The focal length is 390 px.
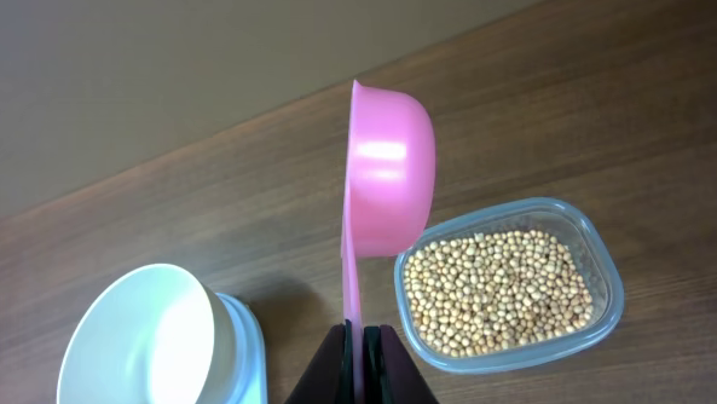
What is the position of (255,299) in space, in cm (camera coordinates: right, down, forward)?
(-11.7, 11.1, 44.8)

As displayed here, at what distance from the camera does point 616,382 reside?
303 mm

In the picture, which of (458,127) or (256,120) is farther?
(256,120)

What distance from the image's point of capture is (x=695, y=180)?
1.134 ft

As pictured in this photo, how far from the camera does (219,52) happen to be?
1.597ft

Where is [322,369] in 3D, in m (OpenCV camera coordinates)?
(-0.006, 0.030, 0.070)

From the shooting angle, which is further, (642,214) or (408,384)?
(642,214)

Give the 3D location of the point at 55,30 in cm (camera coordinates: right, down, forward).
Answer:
(-33.2, -18.8, 42.9)

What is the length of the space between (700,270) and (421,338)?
0.238m

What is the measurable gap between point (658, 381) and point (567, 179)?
18.5 centimetres

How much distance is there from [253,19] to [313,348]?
375 mm

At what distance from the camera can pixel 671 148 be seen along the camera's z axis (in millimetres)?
365

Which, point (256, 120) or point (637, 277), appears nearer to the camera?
point (637, 277)

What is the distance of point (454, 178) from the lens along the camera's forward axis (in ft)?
1.411

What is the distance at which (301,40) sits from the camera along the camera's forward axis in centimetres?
49.1

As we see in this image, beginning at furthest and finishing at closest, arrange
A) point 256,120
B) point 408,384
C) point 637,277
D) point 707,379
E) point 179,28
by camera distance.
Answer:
1. point 256,120
2. point 179,28
3. point 637,277
4. point 707,379
5. point 408,384

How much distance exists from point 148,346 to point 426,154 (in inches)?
16.42

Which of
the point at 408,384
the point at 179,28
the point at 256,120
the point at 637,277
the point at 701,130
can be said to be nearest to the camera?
the point at 408,384

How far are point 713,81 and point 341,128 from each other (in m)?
0.400

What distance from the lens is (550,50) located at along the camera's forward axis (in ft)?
1.514

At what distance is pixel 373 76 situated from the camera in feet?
1.773

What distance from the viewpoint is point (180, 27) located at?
0.449 meters

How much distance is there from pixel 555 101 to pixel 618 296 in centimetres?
24.5
